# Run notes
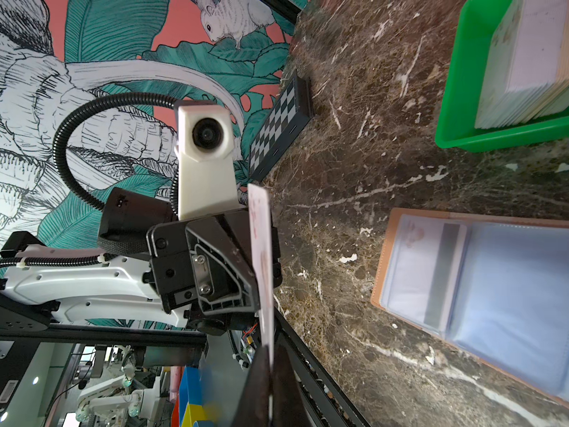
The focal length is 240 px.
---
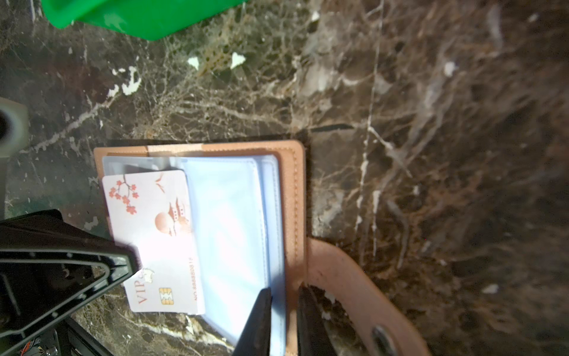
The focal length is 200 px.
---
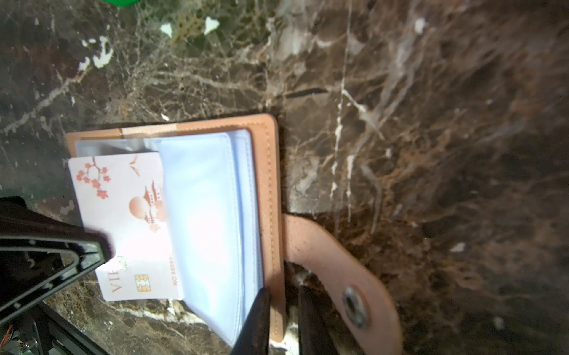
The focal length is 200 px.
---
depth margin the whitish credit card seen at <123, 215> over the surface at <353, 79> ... 4 cm
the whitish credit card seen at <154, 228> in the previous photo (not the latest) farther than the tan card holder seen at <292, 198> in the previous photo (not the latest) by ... 3 cm
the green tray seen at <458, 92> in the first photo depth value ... 22 cm
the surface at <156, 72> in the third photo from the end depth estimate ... 63 cm
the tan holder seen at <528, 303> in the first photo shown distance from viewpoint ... 17 cm
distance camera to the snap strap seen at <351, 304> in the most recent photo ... 9 cm
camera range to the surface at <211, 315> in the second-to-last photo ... 12 cm
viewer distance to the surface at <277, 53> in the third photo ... 8 cm
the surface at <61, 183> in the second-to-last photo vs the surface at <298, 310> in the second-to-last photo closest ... the surface at <298, 310> in the second-to-last photo
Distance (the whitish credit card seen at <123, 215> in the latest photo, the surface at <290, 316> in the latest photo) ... 11 cm
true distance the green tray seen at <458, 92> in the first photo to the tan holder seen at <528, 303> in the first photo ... 16 cm
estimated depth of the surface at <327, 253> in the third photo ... 8 cm
